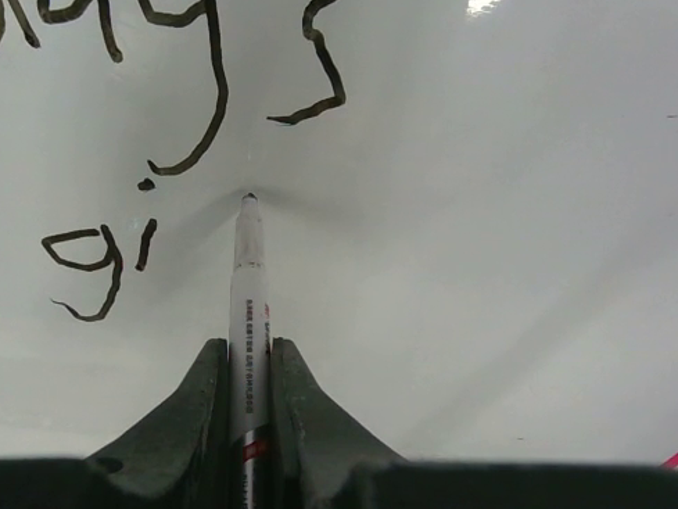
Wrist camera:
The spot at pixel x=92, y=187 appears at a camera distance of 17.5 centimeters.
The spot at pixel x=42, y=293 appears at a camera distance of 20.4 centimeters.
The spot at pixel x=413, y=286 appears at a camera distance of 20.9 centimeters.
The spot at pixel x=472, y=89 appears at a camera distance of 16.2 centimeters.
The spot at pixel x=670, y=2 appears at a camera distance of 15.0 centimeters.
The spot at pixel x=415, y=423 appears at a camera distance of 26.4 centimeters.
